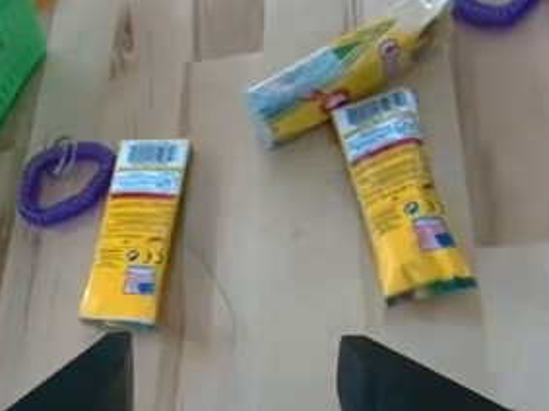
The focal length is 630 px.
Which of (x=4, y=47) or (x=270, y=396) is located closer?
(x=270, y=396)

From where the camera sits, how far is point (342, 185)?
0.294m

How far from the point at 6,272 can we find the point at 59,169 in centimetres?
6.1

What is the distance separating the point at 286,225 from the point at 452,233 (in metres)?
0.070

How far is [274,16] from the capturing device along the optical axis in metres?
0.350

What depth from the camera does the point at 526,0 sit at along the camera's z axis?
1.037ft

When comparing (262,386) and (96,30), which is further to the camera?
(96,30)

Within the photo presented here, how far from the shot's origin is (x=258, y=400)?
0.825 feet

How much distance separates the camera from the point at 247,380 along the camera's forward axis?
0.256m

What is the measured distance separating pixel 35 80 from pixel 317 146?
0.577 feet

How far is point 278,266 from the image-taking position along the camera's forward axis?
0.279 metres

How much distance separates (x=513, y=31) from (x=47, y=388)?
0.295 m

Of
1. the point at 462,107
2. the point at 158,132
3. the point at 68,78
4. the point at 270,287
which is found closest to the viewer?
the point at 270,287

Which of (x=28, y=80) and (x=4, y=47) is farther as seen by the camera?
(x=28, y=80)

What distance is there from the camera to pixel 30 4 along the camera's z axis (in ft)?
1.122

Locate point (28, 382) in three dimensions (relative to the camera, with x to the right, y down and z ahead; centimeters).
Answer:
(-11.3, 8.2, 27.1)

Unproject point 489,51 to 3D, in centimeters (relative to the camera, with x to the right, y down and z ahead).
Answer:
(9.7, -7.0, 31.4)

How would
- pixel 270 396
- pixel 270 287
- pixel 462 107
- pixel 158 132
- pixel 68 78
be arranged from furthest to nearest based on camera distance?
pixel 68 78, pixel 158 132, pixel 462 107, pixel 270 287, pixel 270 396

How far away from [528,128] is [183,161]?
151mm

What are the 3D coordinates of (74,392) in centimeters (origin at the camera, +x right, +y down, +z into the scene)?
(-2.5, 2.4, 7.6)

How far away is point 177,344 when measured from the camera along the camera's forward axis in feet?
0.881

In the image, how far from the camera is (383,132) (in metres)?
0.278

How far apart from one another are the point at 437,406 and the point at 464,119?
0.777ft
